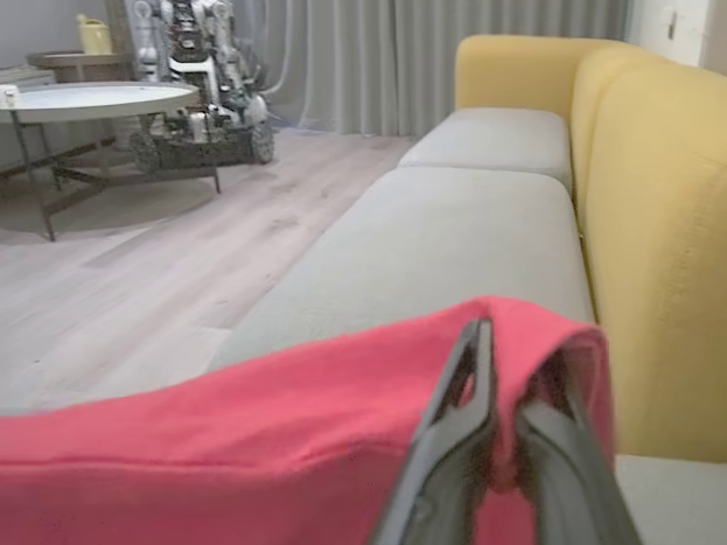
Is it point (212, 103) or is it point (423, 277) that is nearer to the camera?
point (423, 277)

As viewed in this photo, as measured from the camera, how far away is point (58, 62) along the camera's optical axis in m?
2.757

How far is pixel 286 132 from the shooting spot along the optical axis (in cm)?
367.5

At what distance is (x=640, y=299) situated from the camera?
601 millimetres

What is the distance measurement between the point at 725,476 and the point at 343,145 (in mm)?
3001

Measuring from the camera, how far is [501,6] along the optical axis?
122.53 inches

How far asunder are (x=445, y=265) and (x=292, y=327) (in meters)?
0.276

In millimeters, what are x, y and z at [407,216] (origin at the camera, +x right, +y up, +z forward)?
(93, 115, 1217)

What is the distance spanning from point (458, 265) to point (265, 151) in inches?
87.75

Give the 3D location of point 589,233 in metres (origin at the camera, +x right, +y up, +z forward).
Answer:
(0.480, 0.079, 1.177)

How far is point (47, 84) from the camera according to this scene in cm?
267.2

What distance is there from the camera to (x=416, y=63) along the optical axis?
338.0cm

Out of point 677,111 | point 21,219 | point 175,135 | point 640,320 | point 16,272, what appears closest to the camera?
point 640,320

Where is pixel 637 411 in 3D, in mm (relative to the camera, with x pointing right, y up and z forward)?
(307, -161, 620)

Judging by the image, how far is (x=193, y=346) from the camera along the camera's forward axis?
1516 millimetres

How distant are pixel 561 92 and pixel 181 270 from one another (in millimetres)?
1643

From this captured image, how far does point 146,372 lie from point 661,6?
6.811ft

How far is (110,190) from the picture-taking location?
275.2 cm

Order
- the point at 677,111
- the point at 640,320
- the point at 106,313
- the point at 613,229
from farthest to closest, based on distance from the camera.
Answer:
1. the point at 106,313
2. the point at 613,229
3. the point at 677,111
4. the point at 640,320

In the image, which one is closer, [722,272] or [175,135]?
[722,272]

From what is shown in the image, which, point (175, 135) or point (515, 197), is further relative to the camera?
point (175, 135)

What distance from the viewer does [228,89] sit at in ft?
9.532

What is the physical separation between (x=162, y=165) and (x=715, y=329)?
2692 millimetres
